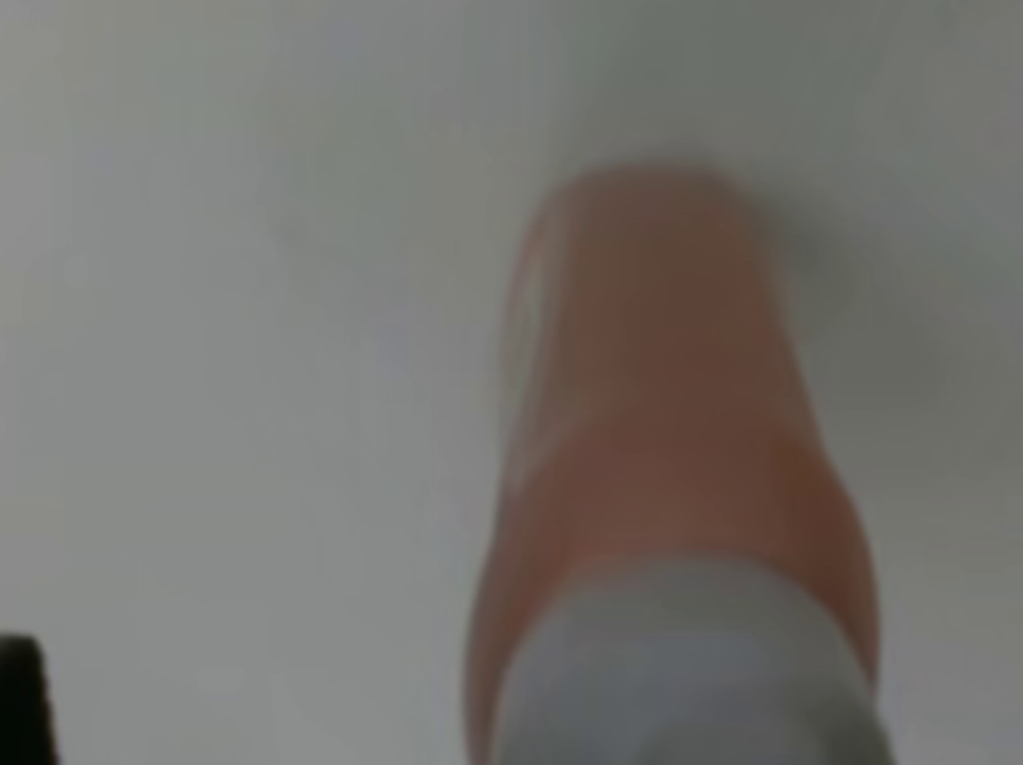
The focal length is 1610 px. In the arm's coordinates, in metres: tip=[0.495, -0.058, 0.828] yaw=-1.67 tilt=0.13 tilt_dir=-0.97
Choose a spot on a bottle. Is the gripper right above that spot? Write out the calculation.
Bottle: pixel (664, 446)
Going straight down, the gripper lands at: (641, 706)
Offset right in the image ≈ 0.003 m
Offset up in the image ≈ 0.016 m
Image right, in the arm's axes = (cos(yaw), sin(yaw)) = (cos(-1.67), sin(-1.67)) = (-0.099, -0.995)
Image up, in the arm's axes = (-sin(yaw), cos(yaw)) = (0.995, -0.099)
Move = offset right × image right + offset up × image up = 0.003 × (-0.099, -0.995) + 0.016 × (0.995, -0.099) = (0.016, -0.005) m
New position = tip + move = (0.495, -0.058) + (0.016, -0.005) = (0.511, -0.063) m
Length of the move = √(0.016² + (-0.005)²) = 0.017 m
Lined up (within 0.02 m)? 0.017 < 0.02, so yes
